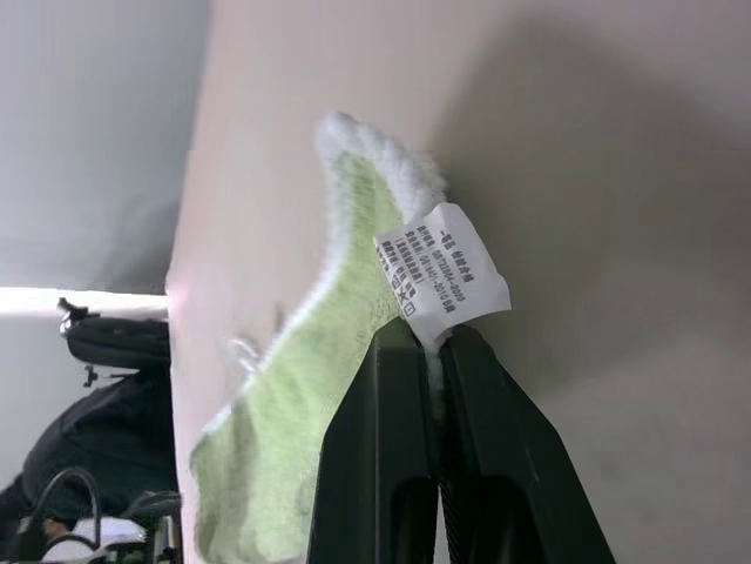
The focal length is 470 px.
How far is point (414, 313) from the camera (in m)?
0.08
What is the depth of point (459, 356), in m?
0.07
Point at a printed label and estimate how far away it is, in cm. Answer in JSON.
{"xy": [442, 270], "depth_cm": 8.3}
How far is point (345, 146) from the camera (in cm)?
12.2
